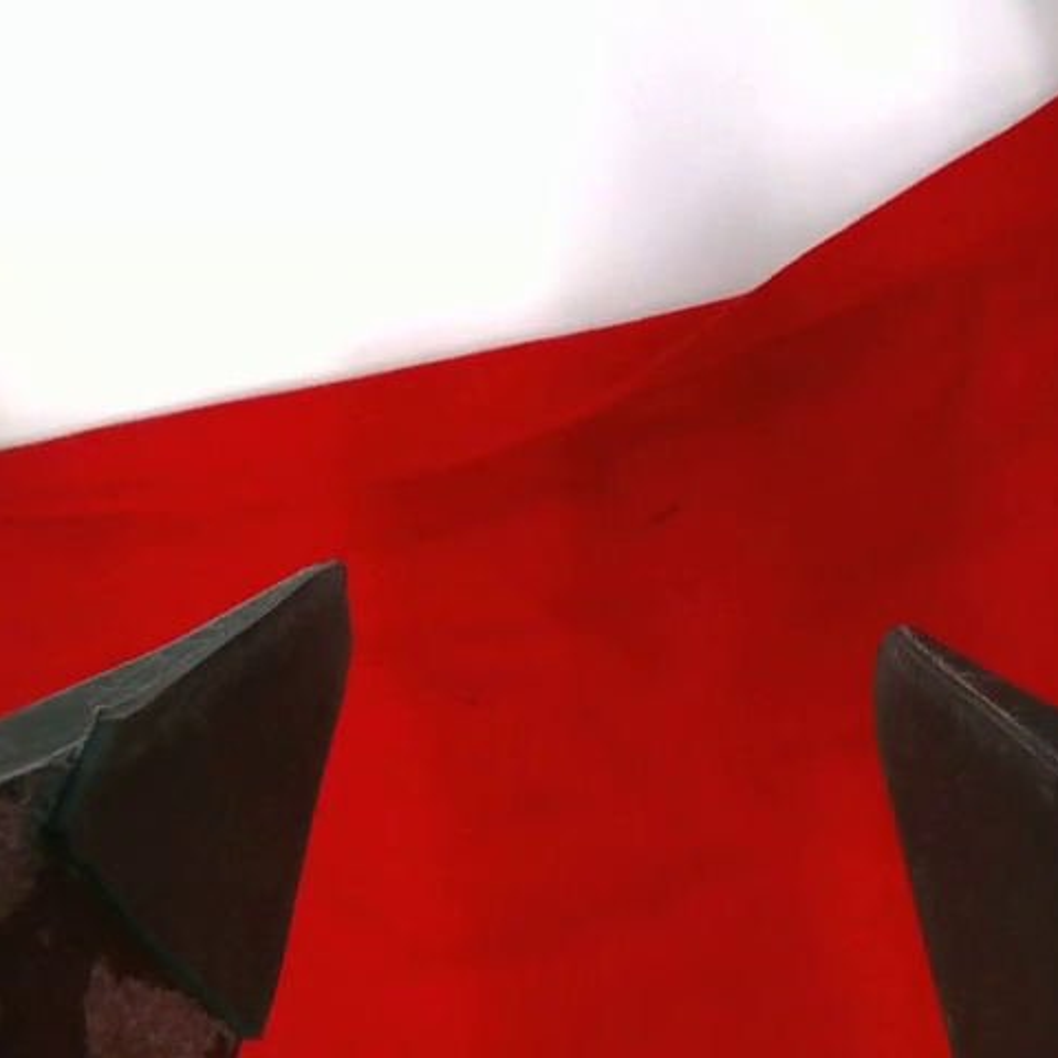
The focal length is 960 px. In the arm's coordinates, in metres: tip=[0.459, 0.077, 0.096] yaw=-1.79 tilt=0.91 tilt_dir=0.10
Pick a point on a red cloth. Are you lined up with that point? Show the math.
Red cloth: at (1006, 439)
Where the gripper would land if lowered straight down: (729, 595)
Offset right in the image ≈ 0.060 m
Offset up in the image ≈ 0.036 m
Image right, in the arm's axes = (cos(yaw), sin(yaw)) = (cos(-1.79), sin(-1.79)) = (-0.217, -0.976)
Image up, in the arm's axes = (-sin(yaw), cos(yaw)) = (0.976, -0.217)
Move = offset right × image right + offset up × image up = 0.060 × (-0.217, -0.976) + 0.036 × (0.976, -0.217) = (0.022, -0.066) m
Goal = tip + move = (0.459, 0.077) + (0.022, -0.066) = (0.481, 0.011) m
Distance to move = √(0.022² + (-0.066)²) = 0.070 m
Lined up (within 0.02 m)? 0.070 ≥ 0.02, so no
